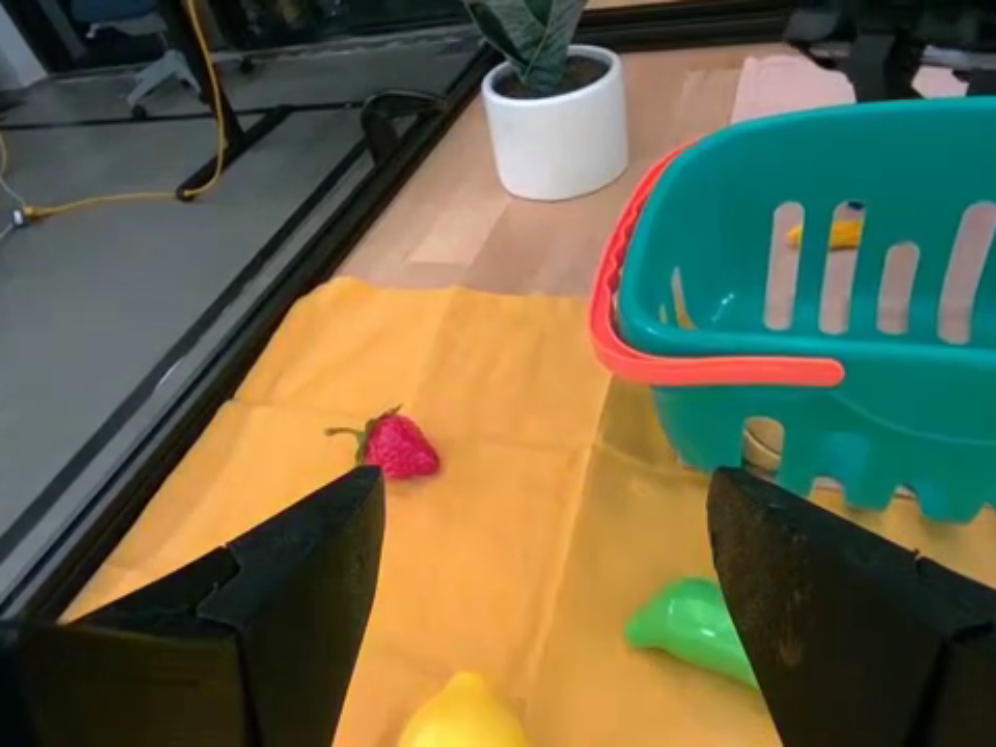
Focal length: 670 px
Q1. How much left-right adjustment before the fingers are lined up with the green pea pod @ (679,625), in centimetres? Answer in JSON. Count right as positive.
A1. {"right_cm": 5.2}

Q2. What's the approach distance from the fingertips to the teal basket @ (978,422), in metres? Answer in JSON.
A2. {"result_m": 0.075}

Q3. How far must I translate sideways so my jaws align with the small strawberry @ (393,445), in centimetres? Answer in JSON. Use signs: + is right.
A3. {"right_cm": -5.4}

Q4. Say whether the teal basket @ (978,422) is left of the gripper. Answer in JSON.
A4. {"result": false}

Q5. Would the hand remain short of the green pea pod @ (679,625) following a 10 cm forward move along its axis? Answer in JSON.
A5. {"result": false}

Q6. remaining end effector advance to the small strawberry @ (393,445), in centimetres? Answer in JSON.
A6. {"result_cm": 18.1}

